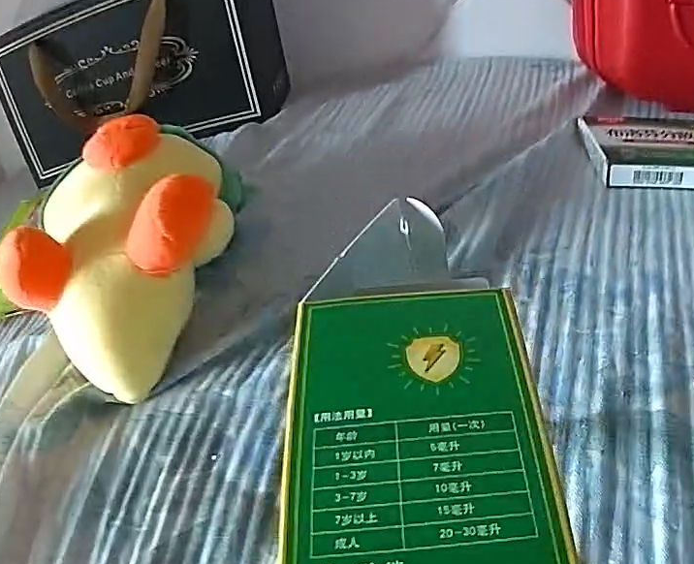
Input: How much farther into the scene does the point at [349, 41] lie than the black gift bag at pixel [146, 59]?
a. 6 centimetres
b. 18 centimetres
c. 31 centimetres
d. 11 centimetres
Output: d.
Input: Depth order question: does the point at [184, 340] come after the point at [538, 6] going away from the camera?
a. Yes
b. No
Output: b.
Input: Q: distance between the point at [257, 140] and the black gift bag at pixel [146, 59]?
a. 13 centimetres
b. 8 centimetres
Output: a.
Input: Range to the point at [257, 140]?
a. 27 centimetres
b. 51 centimetres
Output: b.
Input: Answer this for the image: the point at [513, 442] closer to the camera than the point at [552, 66]?
a. No
b. Yes
Output: b.
